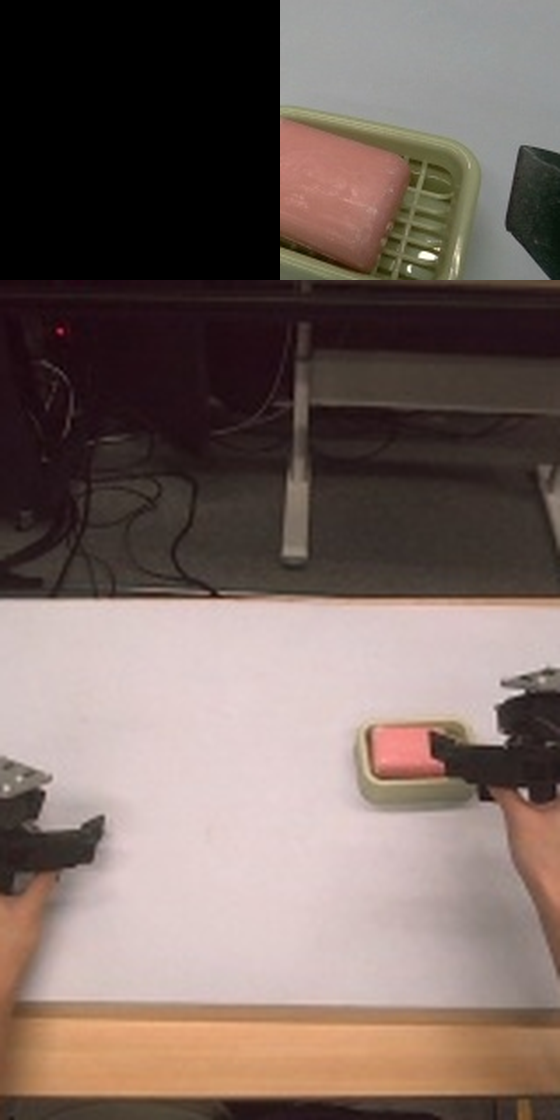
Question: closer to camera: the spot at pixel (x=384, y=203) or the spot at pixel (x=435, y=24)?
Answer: The spot at pixel (x=384, y=203) is closer to the camera.

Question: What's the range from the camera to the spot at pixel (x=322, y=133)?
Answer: 18.2 cm.

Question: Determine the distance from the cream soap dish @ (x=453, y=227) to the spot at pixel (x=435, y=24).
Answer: I get 17.7 cm.

